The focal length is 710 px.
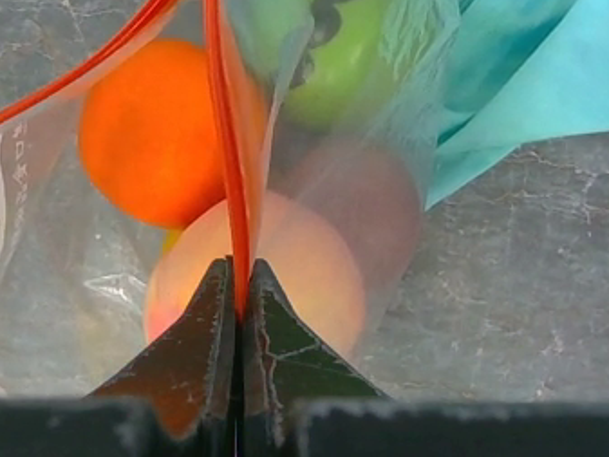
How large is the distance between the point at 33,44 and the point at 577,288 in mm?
306

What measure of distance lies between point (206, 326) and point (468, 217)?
0.876 ft

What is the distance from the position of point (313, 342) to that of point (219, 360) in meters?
0.015

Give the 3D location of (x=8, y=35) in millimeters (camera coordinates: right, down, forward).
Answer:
(-160, -105, 364)

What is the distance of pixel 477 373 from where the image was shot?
36.6 cm

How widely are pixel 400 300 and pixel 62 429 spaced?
0.337 meters

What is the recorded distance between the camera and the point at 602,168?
34.5cm

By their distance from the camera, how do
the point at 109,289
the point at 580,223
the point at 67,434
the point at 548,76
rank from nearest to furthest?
the point at 67,434 → the point at 548,76 → the point at 580,223 → the point at 109,289

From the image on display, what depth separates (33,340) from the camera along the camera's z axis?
389 millimetres

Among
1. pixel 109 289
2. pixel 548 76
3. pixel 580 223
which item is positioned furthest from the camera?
pixel 109 289

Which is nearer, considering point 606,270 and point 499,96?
point 499,96

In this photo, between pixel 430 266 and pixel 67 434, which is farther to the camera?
pixel 430 266

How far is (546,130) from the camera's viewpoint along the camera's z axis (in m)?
0.320

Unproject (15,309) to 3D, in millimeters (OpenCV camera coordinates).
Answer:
(-162, 46, 387)

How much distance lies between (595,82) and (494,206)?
7.4cm

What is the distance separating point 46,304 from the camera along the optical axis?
1.260 feet

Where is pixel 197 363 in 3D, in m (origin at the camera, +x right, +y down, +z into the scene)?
(-0.014, 0.017, 0.091)

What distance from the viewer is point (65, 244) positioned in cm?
37.1

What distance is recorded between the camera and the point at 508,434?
3.5 cm

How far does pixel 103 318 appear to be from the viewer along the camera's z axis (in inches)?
14.96

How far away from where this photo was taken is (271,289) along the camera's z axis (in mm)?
126

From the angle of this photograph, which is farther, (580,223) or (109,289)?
(109,289)

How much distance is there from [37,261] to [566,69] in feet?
0.925
